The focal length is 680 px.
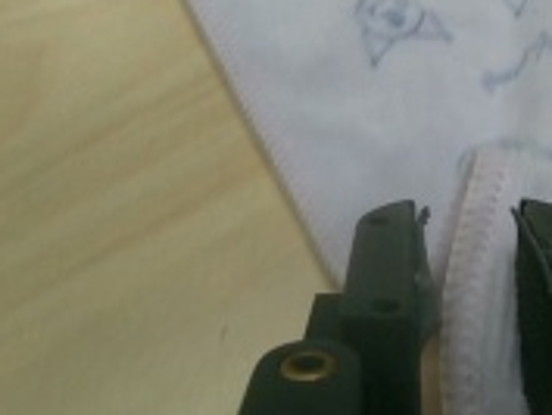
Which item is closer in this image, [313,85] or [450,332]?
[450,332]

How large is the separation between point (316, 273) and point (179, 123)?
0.055 m

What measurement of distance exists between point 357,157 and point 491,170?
36mm

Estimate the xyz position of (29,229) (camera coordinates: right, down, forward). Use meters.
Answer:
(-0.054, 0.005, 0.166)

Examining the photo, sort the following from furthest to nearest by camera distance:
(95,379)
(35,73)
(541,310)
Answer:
(35,73) > (95,379) > (541,310)

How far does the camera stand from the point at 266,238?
0.168m

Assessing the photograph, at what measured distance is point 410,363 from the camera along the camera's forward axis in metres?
0.078

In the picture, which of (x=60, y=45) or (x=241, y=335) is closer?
(x=241, y=335)

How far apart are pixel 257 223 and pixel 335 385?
10.3 cm

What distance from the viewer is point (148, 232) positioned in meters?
0.167

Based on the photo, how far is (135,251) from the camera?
0.540ft

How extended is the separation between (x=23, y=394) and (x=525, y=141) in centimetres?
11.6

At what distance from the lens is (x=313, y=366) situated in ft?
0.239

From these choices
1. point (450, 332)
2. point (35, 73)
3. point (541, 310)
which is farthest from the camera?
point (35, 73)

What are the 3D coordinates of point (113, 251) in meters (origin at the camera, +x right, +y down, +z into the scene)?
(-0.036, 0.010, 0.164)

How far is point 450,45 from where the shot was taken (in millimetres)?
165

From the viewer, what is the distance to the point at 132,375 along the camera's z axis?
0.150m

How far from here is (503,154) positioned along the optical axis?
0.133 metres

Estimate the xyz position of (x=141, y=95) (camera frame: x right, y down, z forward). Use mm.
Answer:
(-34, -29, 188)

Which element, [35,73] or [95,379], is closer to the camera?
[95,379]

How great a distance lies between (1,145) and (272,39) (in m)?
0.070

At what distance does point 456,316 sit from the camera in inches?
4.22

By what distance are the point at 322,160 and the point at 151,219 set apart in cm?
4.3
